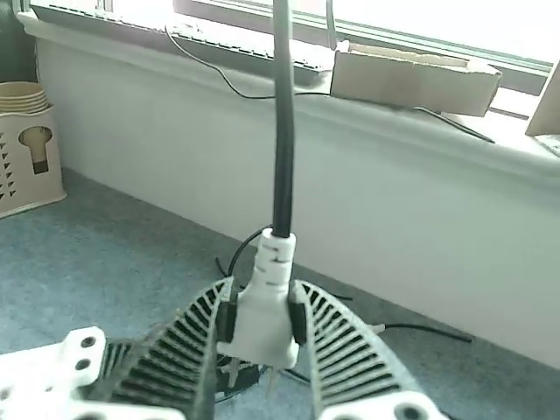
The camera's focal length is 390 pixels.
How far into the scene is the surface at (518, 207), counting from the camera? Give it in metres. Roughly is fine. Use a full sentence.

Measured from the camera, the surface at (518, 207) is 0.46 m away.

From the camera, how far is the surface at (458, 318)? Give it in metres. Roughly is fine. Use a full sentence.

In camera coordinates, the surface at (458, 318) has a depth of 0.55 m.

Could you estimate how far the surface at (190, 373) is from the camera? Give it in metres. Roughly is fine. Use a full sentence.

The z-distance from the camera to the surface at (190, 373) is 0.08 m.

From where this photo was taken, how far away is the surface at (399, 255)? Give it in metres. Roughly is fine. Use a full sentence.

From the viewpoint of this photo, the surface at (399, 255) is 0.55 m away.

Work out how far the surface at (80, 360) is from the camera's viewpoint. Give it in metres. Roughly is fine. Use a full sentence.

Measured from the camera, the surface at (80, 360) is 0.15 m away.

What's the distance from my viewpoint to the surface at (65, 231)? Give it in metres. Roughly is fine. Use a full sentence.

Measured from the camera, the surface at (65, 231) is 0.56 m away.

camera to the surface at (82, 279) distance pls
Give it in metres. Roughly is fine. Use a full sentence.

Looking through the camera, the surface at (82, 279) is about 0.49 m away.

